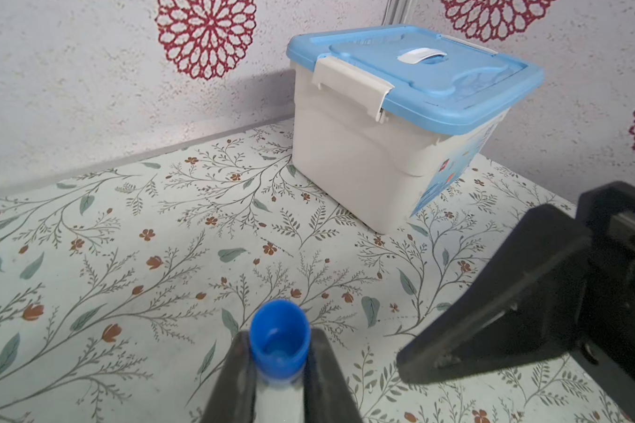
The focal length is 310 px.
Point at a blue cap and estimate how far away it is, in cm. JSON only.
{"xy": [280, 326], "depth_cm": 8.6}
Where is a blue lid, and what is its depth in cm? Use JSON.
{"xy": [455, 87], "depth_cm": 36.0}
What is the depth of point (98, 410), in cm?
23.5
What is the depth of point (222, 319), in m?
0.30
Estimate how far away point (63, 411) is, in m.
0.23
